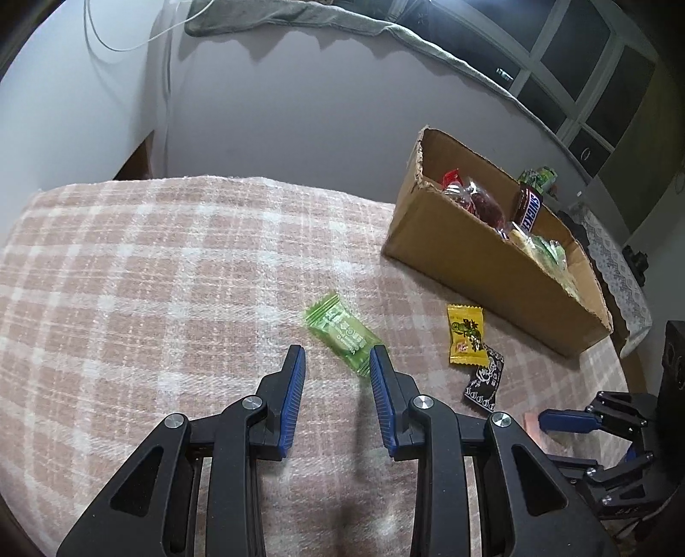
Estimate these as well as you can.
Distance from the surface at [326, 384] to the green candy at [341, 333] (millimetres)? 28mm
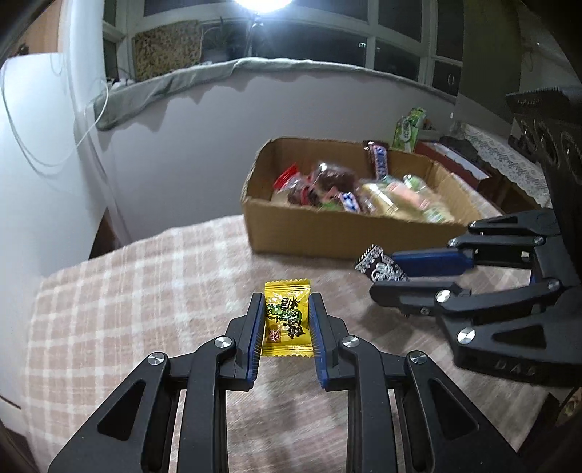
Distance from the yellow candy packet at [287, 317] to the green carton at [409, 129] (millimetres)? 917mm
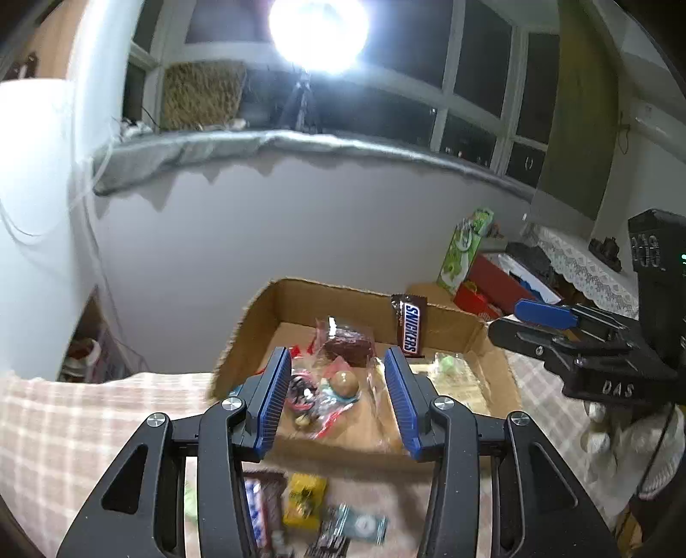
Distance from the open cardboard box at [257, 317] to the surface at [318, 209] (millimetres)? 427mm
